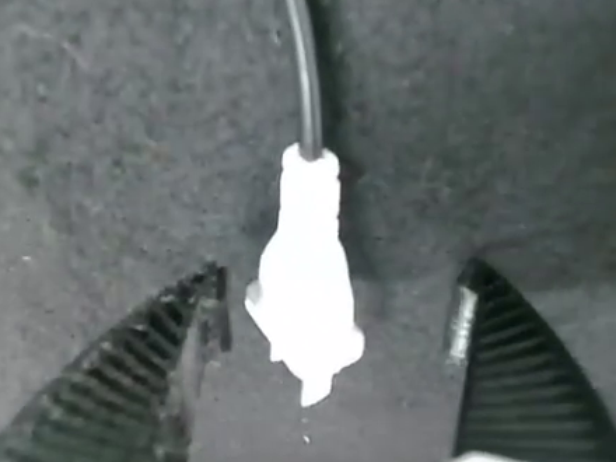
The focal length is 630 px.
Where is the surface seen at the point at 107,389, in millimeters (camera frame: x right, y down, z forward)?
(-30, 24, 96)

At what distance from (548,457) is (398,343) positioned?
54 millimetres

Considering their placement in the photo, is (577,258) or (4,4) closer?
(4,4)

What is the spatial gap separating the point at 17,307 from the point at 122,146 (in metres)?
0.06

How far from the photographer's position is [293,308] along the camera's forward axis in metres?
0.12

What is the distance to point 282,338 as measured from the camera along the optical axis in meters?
0.12

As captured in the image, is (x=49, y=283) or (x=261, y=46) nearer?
(x=261, y=46)

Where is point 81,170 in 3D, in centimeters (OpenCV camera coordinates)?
(-4.1, -1.1, 11.4)

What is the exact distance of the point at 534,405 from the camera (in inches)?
3.67

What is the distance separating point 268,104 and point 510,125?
0.04m

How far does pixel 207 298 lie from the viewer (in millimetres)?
118

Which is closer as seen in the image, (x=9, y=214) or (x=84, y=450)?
(x=84, y=450)

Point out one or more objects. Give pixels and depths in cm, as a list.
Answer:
- white two-prong plug [303, 286]: 11.4 cm

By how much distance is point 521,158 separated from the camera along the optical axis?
10.1cm

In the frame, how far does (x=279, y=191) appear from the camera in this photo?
0.11m

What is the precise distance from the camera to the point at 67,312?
14.5 centimetres

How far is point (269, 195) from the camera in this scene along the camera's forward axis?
11.3 cm

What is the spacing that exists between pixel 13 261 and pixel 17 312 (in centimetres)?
1.9
